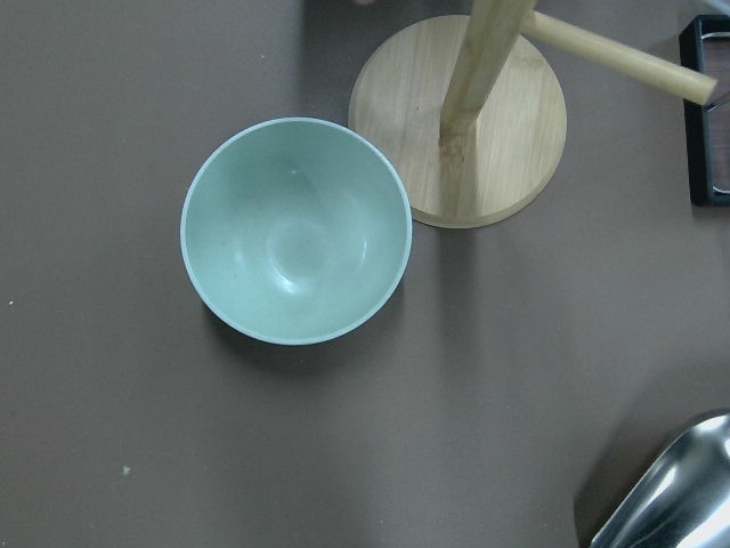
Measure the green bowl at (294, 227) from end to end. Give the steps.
Actual span ≈ 13.4 cm
Edges: (180, 231), (411, 231)
Span in pixels = 411 - 180 = 231 px
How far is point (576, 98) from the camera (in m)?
0.374
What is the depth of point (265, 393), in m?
0.352
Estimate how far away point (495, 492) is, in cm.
34.4
